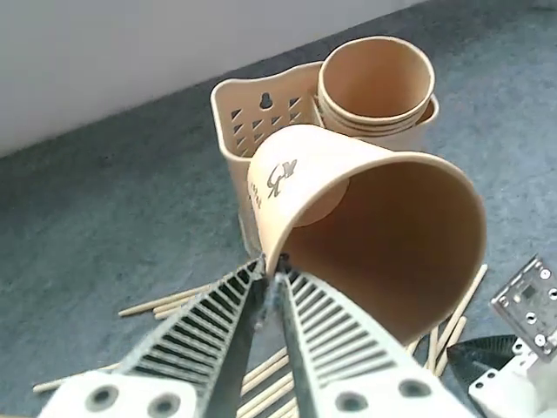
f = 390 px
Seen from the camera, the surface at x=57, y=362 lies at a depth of 13.4 in.
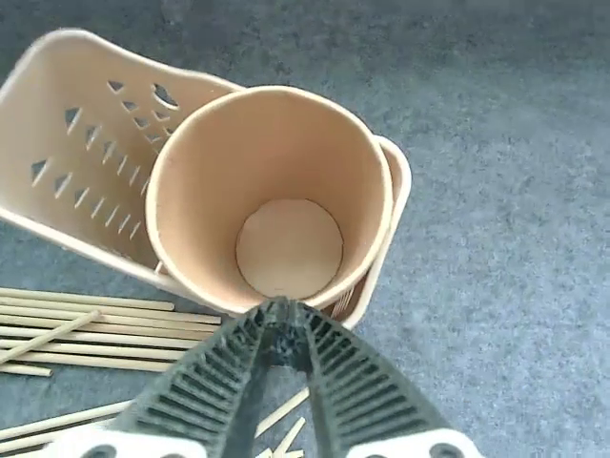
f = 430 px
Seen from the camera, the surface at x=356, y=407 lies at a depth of 3.4 in.
